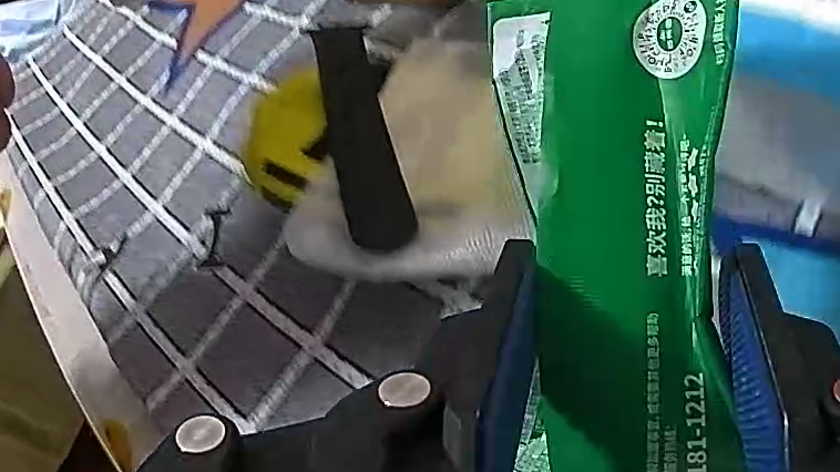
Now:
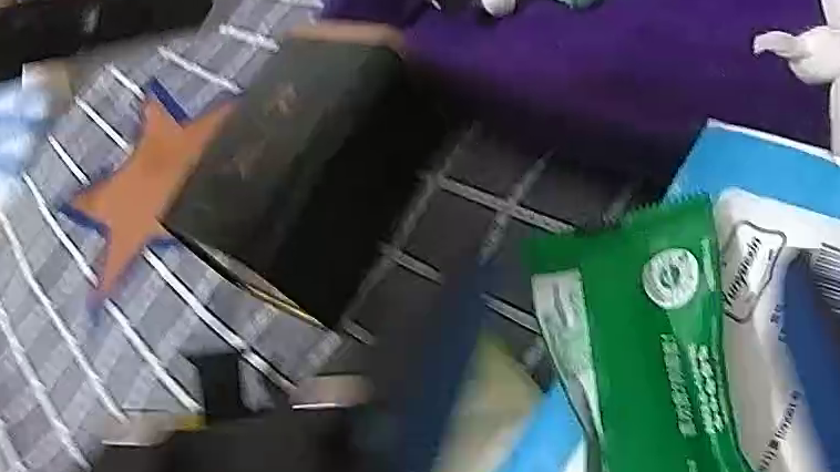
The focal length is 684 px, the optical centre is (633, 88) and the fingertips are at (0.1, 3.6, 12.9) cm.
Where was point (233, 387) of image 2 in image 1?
[354, 53]
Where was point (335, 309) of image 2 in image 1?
out of view
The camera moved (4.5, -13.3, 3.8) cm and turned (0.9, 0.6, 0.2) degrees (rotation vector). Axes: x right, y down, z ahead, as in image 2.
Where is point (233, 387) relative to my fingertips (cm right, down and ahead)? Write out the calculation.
In image 1: (354, 53)
Lens distortion: too large to triangulate
Estimated depth ≈ 22.1 cm
Right of the camera ≈ -16.1 cm
Down from the camera ≈ 12.0 cm
Offset = (right, down, depth) − fingertips = (-16.1, 12.0, 22.1) − (0.1, 3.6, 12.9) = (-16.2, 8.4, 9.2) cm
Between the fingers? no
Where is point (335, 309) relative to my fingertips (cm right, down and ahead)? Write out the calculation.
In image 1: out of view, so can't triangulate
Estimated depth ≈ 25.3 cm
Right of the camera ≈ -12.3 cm
Down from the camera ≈ 9.1 cm
Offset = (right, down, depth) − fingertips = (-12.3, 9.1, 25.3) − (0.1, 3.6, 12.9) = (-12.4, 5.5, 12.4) cm
Between the fingers? no
